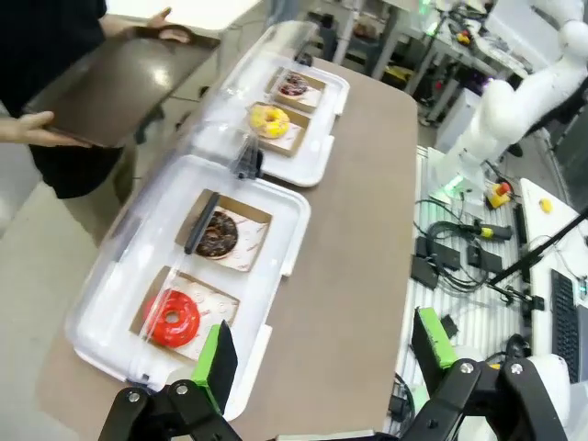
From this vantage point, how far off is the point at (154, 277)? In centimetres, please. Number only.
55.7
Which is further into the scene, the point at (388, 148) or the point at (495, 212)?
point at (495, 212)
Is the point at (494, 144) at less than 200 centimetres from the camera?
yes
